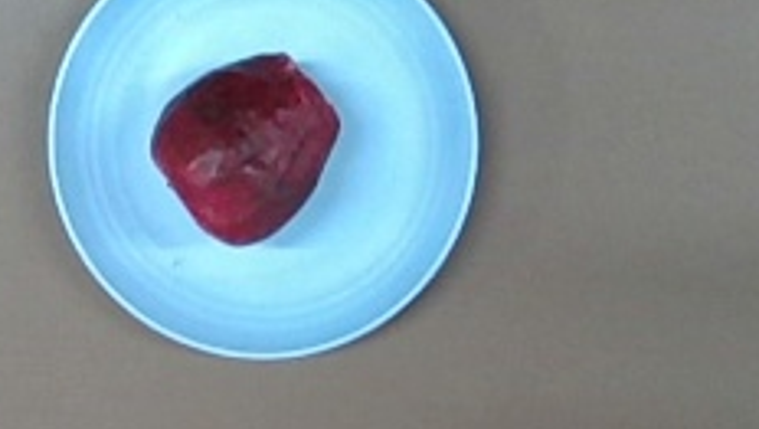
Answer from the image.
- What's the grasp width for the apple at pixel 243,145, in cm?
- Around 7.6 centimetres
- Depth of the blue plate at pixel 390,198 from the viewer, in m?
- Around 0.600 metres
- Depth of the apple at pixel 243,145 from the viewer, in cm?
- Around 53.8 centimetres
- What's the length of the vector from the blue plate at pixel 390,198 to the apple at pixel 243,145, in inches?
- Around 3.7 inches
